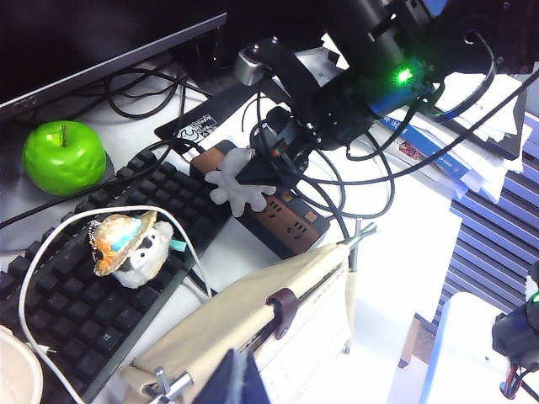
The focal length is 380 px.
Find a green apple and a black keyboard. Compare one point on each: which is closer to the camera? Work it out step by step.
Green apple: at (64, 159), depth ≈ 39.5 cm
Black keyboard: at (90, 319), depth ≈ 34.7 cm
Comparison: 34.7 < 39.5
Closer to the camera: black keyboard
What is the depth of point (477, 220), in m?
1.003
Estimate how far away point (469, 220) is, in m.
1.013
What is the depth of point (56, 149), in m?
0.397
